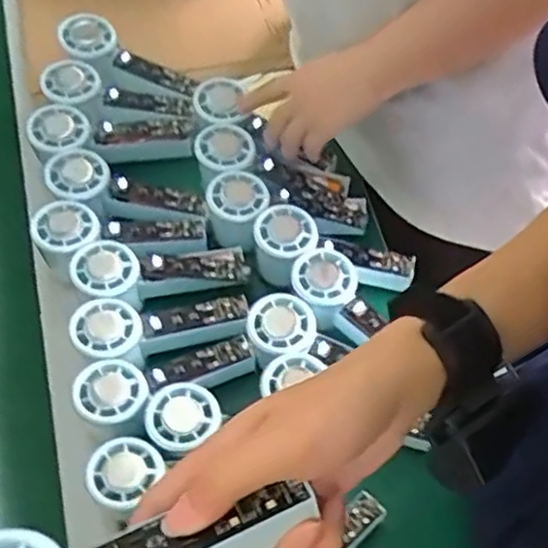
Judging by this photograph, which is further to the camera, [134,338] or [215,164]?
[215,164]

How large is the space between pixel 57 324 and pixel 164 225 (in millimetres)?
144

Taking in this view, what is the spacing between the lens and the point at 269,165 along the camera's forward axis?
0.684m

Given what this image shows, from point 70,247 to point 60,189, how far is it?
0.207 feet

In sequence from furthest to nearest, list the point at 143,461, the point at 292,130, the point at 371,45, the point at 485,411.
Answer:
1. the point at 292,130
2. the point at 371,45
3. the point at 143,461
4. the point at 485,411

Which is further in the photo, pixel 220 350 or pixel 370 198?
pixel 370 198

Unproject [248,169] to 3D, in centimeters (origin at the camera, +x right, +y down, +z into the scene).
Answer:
(-2.1, -9.5, 68.4)

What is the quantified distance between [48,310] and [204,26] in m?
0.455

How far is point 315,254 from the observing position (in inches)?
24.32

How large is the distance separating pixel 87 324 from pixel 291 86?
0.278 m

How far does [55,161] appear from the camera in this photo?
686mm

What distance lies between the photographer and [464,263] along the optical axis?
0.637 m

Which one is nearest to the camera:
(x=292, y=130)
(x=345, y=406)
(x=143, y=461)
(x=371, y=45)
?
(x=345, y=406)

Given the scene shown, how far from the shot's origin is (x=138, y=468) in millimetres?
522

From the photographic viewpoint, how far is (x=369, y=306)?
1.992 ft

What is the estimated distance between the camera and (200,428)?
53.8 centimetres

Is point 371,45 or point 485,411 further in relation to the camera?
point 371,45

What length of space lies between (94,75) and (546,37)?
500 mm

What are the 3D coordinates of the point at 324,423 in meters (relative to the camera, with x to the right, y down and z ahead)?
(0.020, 0.060, 0.267)

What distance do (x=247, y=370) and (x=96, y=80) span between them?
338 mm

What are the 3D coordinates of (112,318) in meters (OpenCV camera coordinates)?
(-0.134, 0.041, 0.599)

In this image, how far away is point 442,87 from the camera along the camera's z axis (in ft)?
1.883

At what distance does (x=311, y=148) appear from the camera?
2.172ft
